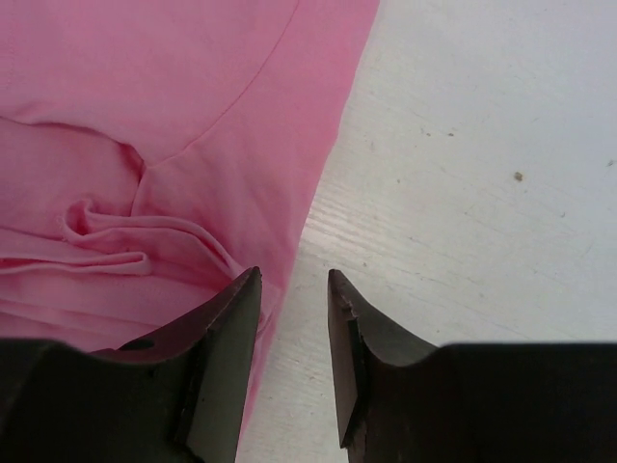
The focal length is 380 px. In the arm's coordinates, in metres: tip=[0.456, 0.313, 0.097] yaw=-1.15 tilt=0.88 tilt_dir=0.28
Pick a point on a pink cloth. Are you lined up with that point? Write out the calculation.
Pink cloth: at (168, 127)
Where the gripper would land if lowered vertically: (278, 264)
Offset right in the image ~ -0.057 m
Offset up in the image ~ 0.069 m
Image right, in the arm's axes = (cos(yaw), sin(yaw)) = (cos(-1.15), sin(-1.15)) = (0.408, -0.913)
Image up, in the arm's axes = (-sin(yaw), cos(yaw)) = (0.913, 0.408)
Move = offset right * image right + offset up * image up = -0.057 * (0.408, -0.913) + 0.069 * (0.913, 0.408) = (0.040, 0.080) m
Target = tip + move = (0.456, 0.313) + (0.040, 0.080) = (0.496, 0.393) m
Length of the move = sqrt(0.040**2 + 0.080**2) = 0.089 m
Lined up (within 0.02 m)? 0.089 >= 0.02, so no
